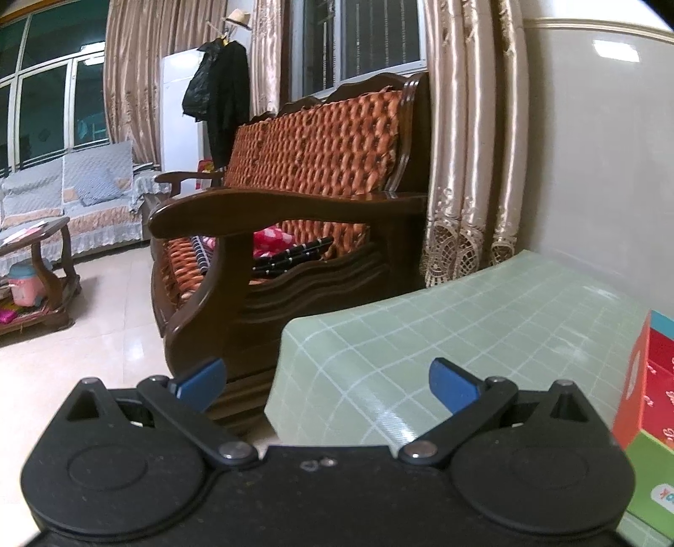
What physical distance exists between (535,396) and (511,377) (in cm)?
17.5

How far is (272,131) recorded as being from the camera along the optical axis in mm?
1260

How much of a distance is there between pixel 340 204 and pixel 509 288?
32.4 centimetres

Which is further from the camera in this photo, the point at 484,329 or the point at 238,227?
the point at 238,227

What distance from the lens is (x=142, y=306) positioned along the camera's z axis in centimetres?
126.8

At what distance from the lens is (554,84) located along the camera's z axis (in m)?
0.41

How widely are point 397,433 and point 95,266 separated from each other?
2.28 metres

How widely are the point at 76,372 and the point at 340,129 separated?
1.22m

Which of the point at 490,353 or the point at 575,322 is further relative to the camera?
the point at 575,322

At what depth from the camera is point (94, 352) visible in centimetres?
93.2

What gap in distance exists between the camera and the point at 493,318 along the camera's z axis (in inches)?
12.18

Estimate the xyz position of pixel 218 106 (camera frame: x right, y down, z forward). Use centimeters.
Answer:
(-69.8, -110.9, 161.8)

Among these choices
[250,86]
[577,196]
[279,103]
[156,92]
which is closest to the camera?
[577,196]

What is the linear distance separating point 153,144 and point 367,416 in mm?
3124

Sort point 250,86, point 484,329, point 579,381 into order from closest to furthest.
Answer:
point 579,381
point 484,329
point 250,86

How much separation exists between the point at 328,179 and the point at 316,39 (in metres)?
1.15

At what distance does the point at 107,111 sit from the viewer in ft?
6.86

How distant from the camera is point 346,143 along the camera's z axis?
2.630 ft

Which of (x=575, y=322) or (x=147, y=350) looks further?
(x=147, y=350)

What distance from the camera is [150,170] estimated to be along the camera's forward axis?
2.24 metres

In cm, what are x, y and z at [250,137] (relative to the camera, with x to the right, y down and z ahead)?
(-42.8, -78.9, 149.7)

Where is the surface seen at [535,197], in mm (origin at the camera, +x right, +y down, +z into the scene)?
(428, -185, 537)

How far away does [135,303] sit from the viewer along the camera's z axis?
128.7cm
